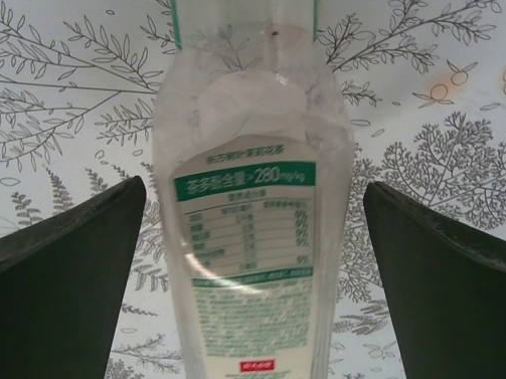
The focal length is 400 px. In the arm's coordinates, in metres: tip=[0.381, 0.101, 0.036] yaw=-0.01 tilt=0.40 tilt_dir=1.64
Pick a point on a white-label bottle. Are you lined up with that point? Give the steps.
White-label bottle: at (246, 229)
Spot straight below the gripper: (252, 186)
Gap right in the picture ≈ 0.000 m
Gap up in the picture ≈ 0.007 m, ignoring height (the point only appears below the landing spot because of the viewpoint)
Picture right, in the arm's axes = (cos(yaw), sin(yaw)) = (cos(-0.01), sin(-0.01)) = (1.000, -0.010)
Picture up, in the arm's axes = (-sin(yaw), cos(yaw)) = (0.010, 1.000)
Move = gap right × picture right + gap up × picture up = 0.000 × (1.000, -0.010) + 0.007 × (0.010, 1.000) = (0.000, 0.007) m
Goal = tip + move = (0.381, 0.101) + (0.000, 0.007) = (0.381, 0.108) m
Length of the move = √(0.000² + 0.007²) = 0.007 m
Lined up (within 0.02 m)? 0.007 < 0.02, so yes
